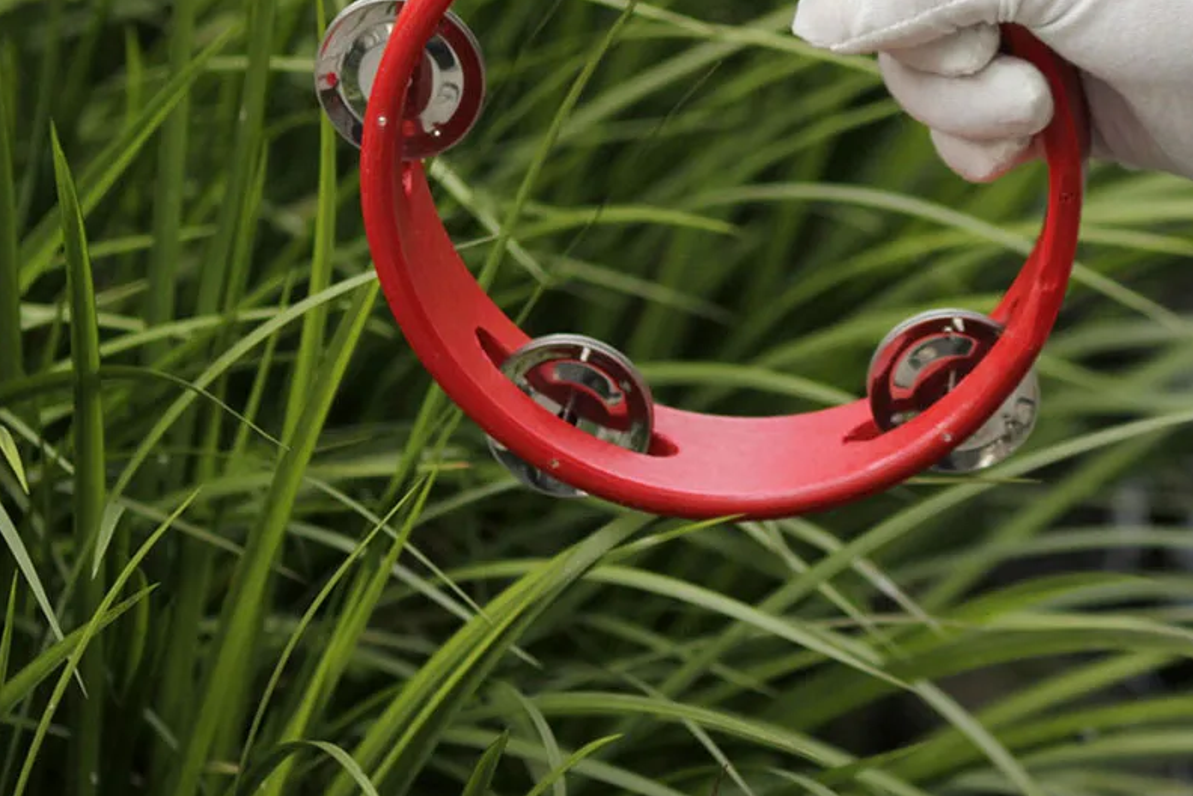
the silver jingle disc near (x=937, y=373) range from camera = 0.641 m.
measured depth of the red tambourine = 0.636 m.
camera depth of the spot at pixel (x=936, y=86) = 0.618 m.
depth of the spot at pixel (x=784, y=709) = 0.724 m.
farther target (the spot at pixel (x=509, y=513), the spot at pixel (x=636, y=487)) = The spot at pixel (x=509, y=513).
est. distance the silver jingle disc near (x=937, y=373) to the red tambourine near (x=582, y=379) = 0.078 m.
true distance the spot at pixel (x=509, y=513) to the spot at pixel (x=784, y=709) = 0.105 m.
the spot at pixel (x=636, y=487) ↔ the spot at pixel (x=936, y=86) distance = 0.106 m.
